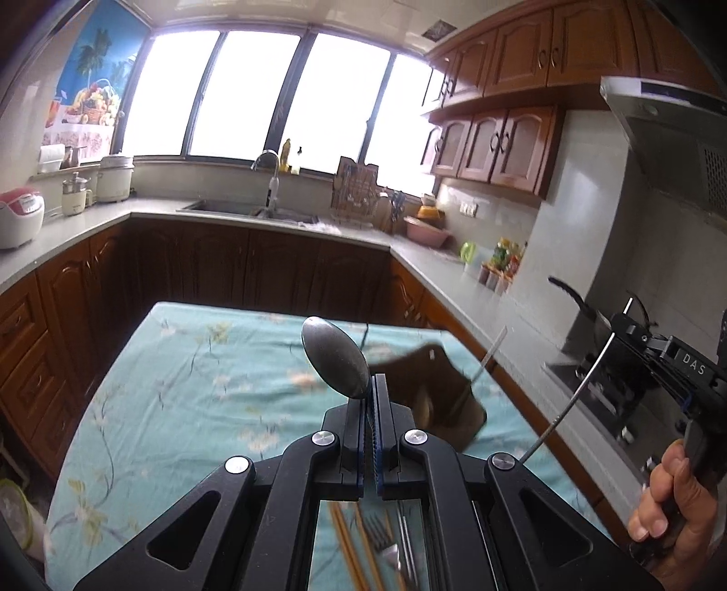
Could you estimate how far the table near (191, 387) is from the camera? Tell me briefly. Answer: Approximately 39.7 cm.
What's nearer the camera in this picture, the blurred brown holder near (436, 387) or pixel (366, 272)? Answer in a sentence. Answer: The blurred brown holder near (436, 387) sits closer.
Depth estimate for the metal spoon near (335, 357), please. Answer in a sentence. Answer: I'd say 10.0 cm.
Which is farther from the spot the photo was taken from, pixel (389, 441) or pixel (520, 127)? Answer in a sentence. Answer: Pixel (520, 127) is more distant.
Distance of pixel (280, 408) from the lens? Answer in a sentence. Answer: It's roughly 42.9 cm from the lens.
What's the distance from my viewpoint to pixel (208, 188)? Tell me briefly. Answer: Depth: 166.8 cm.
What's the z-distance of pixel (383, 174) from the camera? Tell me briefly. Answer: Looks like 205.4 cm.
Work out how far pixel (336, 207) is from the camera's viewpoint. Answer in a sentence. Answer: Pixel (336, 207) sits about 181.5 cm away.
